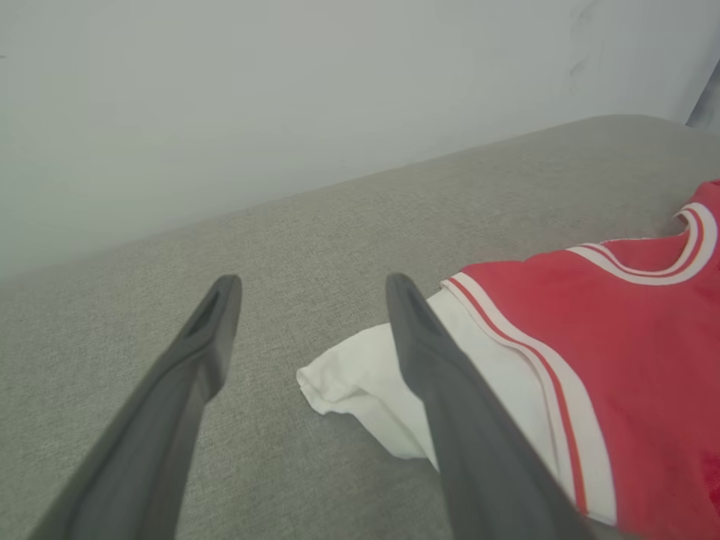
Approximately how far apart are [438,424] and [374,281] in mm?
205

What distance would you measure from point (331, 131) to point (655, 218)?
1.287 ft

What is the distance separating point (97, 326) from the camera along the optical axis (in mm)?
253

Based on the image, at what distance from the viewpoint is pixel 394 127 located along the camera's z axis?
1.889 ft

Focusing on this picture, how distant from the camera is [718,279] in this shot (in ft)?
0.783

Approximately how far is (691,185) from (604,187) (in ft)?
0.296

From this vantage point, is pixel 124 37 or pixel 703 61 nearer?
pixel 124 37

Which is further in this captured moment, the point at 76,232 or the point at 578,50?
the point at 578,50

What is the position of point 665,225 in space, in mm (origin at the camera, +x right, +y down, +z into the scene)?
(261, -38, 326)

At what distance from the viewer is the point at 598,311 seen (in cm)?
23.1

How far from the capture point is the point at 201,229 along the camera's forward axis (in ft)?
1.201

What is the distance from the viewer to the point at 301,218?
0.358 metres

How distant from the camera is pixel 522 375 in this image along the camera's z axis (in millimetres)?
196

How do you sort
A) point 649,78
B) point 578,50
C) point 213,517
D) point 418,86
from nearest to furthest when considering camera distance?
point 213,517, point 418,86, point 578,50, point 649,78

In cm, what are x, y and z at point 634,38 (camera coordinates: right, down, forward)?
(51.6, -43.6, 69.4)

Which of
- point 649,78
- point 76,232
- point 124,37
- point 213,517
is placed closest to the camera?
point 213,517

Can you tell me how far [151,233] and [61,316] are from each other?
253mm

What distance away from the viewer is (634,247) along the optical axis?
0.267m

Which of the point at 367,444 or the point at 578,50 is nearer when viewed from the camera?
the point at 367,444

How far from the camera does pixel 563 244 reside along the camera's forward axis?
0.308m

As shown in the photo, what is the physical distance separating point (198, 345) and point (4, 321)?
0.316 m

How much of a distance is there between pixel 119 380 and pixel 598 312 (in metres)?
0.297

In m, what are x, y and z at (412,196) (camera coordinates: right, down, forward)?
(0.053, -0.075, 0.380)
